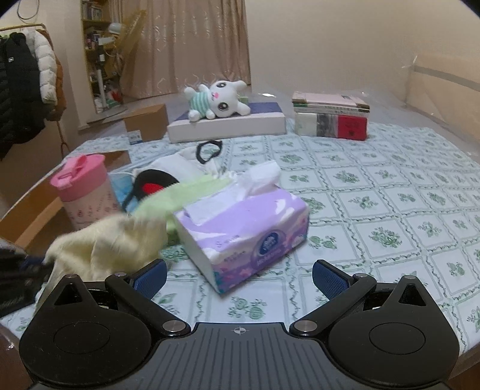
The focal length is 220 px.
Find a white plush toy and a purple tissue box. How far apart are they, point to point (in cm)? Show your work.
White plush toy: at (217, 100), depth ~ 59.2 cm
Purple tissue box: at (249, 236), depth ~ 21.6 cm
Offset across the image ~ 34.0 cm
Depth offset = 59.2 - 21.6 = 37.6 cm
Total distance = sqrt(offset across the image**2 + depth offset**2) = sqrt(34.0**2 + 37.6**2) = 50.7 cm
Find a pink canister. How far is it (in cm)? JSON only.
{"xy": [82, 183], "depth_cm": 23.1}
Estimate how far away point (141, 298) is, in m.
0.070
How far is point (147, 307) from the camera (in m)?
0.065
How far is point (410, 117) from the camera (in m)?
0.885
